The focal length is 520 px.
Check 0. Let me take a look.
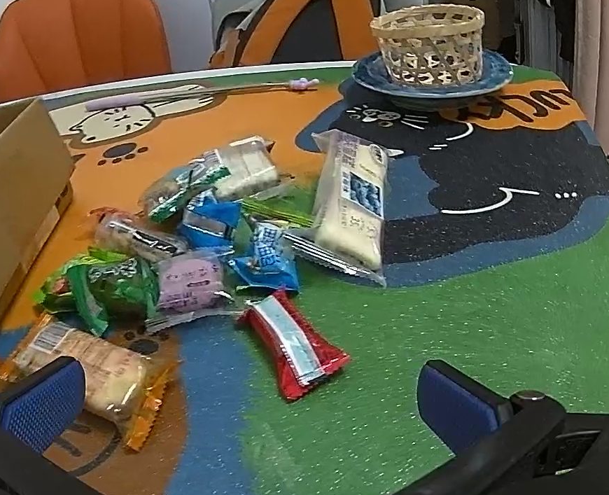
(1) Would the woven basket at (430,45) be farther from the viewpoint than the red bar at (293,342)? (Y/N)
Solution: Y
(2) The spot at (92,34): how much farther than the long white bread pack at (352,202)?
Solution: 33.4 in
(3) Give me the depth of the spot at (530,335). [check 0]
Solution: 10.0 in
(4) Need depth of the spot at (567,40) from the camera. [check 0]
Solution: 60.0 in
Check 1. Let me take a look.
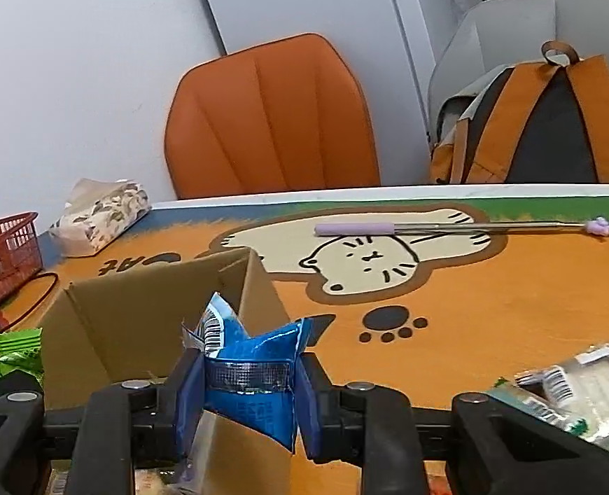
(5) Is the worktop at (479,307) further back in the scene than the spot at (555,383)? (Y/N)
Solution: Y
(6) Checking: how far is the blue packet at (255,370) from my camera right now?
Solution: 5.3 in
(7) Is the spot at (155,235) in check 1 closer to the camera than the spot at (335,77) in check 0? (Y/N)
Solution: N
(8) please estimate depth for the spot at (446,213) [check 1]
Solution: 20.8 in
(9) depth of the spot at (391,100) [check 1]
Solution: 46.2 in
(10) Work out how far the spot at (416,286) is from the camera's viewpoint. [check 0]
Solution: 11.7 in
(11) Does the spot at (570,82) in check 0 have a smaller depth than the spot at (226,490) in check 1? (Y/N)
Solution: N
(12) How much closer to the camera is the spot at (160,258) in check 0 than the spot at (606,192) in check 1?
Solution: 5.8 in
